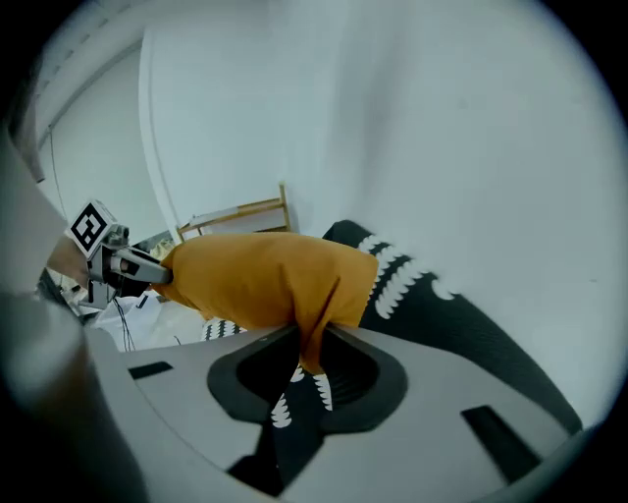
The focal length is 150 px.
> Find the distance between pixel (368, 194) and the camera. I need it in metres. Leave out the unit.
0.377
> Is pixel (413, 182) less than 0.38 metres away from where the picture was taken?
Yes
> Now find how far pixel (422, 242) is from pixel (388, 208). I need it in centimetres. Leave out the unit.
11.5
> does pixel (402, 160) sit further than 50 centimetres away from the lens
No
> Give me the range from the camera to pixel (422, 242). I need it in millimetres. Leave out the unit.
254
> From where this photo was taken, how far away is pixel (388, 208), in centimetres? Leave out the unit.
32.4
